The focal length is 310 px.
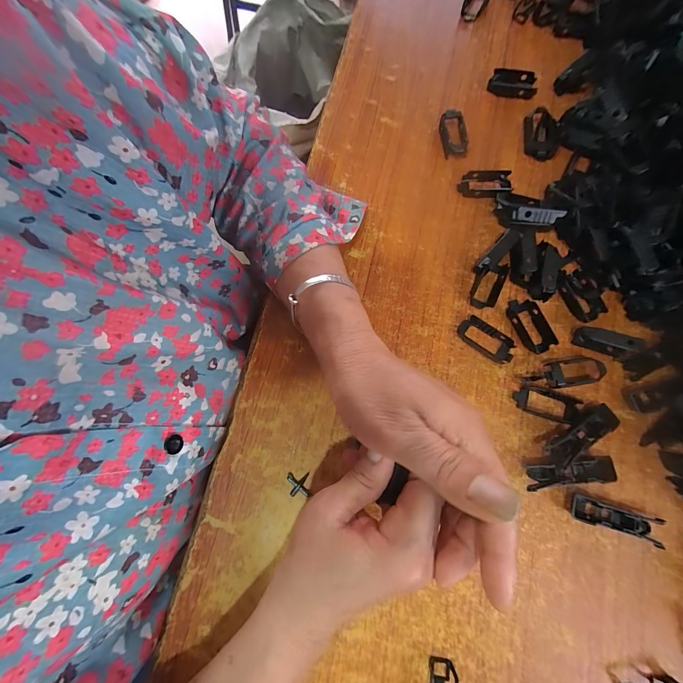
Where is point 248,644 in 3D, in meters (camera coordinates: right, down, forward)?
(-0.053, 0.172, 0.173)

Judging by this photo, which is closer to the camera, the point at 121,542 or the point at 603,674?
the point at 121,542

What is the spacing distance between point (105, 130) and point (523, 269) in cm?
29.5

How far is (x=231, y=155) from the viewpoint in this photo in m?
0.219

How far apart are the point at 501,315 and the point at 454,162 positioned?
0.553 ft

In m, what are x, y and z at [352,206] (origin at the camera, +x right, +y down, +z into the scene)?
(0.010, -0.123, 0.278)

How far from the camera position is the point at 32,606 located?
141 mm

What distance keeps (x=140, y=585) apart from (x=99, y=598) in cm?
2.8

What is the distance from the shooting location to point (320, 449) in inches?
10.06

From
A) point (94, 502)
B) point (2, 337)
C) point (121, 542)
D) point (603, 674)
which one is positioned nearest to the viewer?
point (2, 337)

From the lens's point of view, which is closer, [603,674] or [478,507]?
[478,507]

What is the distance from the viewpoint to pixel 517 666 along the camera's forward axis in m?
0.221

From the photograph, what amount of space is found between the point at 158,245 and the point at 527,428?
0.310 meters

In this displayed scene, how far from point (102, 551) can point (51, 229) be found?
0.546ft

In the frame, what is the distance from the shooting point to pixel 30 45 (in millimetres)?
106

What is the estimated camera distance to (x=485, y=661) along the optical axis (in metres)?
0.222

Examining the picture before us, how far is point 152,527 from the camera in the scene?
0.628 feet

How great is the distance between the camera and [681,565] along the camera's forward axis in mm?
234

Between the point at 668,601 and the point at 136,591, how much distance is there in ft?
1.241

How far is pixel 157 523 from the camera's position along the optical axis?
195mm

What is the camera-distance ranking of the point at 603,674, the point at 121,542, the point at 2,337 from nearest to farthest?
the point at 2,337 < the point at 121,542 < the point at 603,674

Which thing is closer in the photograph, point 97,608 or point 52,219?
point 52,219

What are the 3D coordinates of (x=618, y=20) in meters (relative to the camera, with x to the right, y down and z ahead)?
(0.290, -0.335, 0.319)
